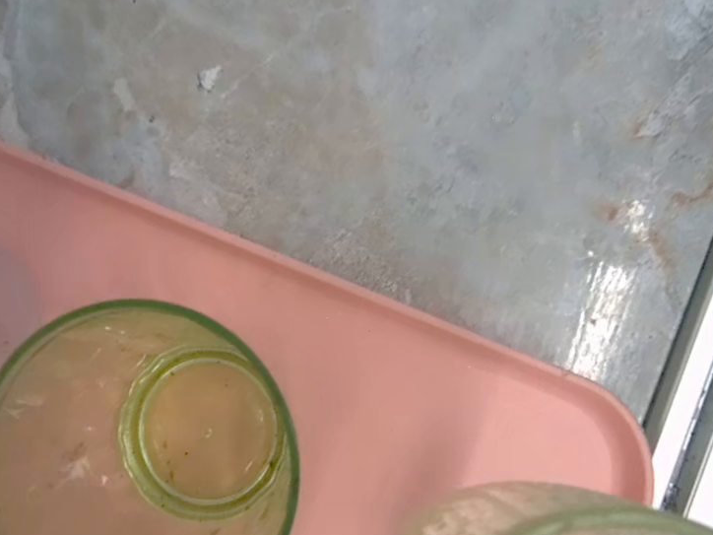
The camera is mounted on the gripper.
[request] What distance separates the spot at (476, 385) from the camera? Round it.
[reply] 22 centimeters
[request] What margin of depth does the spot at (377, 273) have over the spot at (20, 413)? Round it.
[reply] 7 centimeters
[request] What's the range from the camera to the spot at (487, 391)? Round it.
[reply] 22 centimeters
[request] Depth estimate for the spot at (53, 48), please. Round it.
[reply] 24 centimeters
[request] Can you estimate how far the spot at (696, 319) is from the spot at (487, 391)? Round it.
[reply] 8 centimeters
